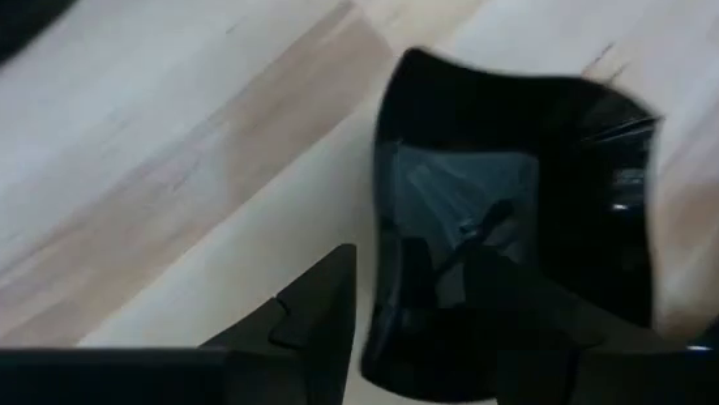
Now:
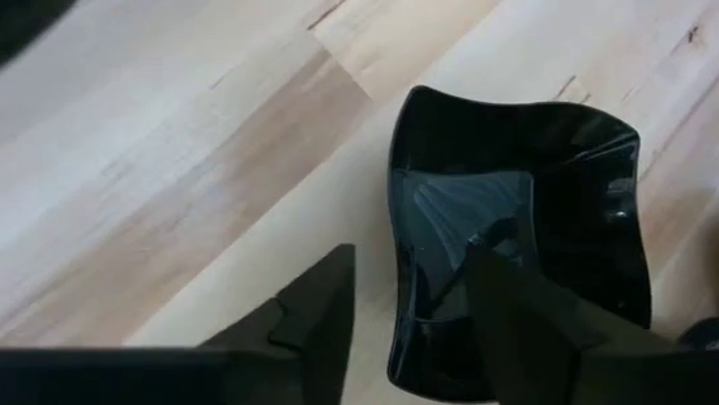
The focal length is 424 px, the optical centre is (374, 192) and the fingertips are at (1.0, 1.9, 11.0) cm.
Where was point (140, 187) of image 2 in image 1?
[145, 140]
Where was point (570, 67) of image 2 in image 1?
[607, 35]
